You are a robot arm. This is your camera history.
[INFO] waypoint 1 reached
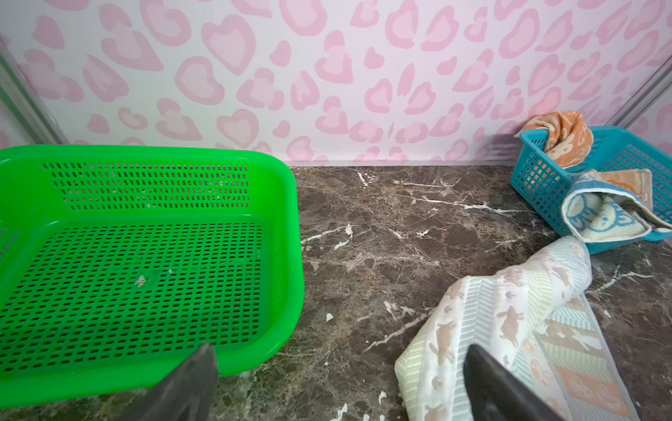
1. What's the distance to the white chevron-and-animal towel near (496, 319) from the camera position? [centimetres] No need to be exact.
29
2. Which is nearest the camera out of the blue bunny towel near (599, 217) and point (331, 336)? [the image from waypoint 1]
point (331, 336)
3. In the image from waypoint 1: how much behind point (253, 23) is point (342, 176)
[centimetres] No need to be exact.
14
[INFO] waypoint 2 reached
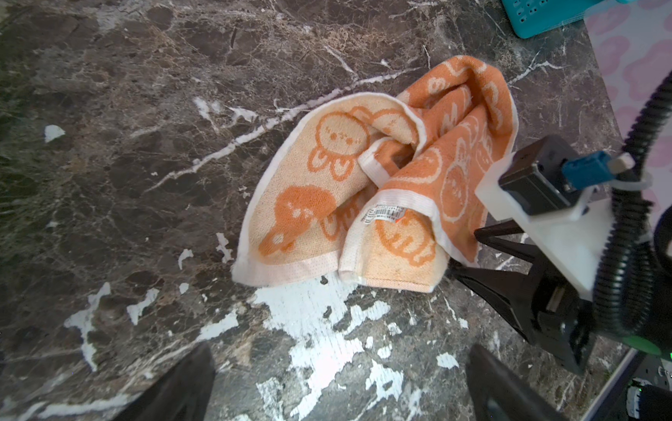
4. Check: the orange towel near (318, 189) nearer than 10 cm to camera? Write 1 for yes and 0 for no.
0
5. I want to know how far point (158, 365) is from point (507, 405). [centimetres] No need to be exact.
19
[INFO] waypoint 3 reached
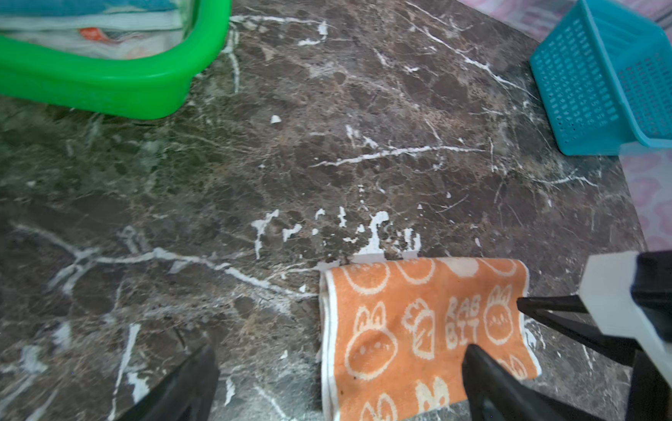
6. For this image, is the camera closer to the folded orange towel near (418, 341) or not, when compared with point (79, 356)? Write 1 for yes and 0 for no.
0
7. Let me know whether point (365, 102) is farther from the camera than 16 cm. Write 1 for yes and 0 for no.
1
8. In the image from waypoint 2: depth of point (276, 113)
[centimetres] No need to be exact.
21
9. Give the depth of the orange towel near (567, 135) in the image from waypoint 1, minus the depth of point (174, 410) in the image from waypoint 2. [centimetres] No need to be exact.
46
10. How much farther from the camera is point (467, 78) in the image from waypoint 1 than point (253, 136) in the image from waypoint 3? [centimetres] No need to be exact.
25
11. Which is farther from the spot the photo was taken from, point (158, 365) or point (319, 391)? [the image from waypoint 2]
point (319, 391)
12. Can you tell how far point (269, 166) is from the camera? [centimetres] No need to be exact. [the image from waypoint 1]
37
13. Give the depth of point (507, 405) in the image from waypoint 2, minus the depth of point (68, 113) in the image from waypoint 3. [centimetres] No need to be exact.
-13
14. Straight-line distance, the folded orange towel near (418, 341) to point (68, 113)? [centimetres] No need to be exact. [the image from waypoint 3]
35
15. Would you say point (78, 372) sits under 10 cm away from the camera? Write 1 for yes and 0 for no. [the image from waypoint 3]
0
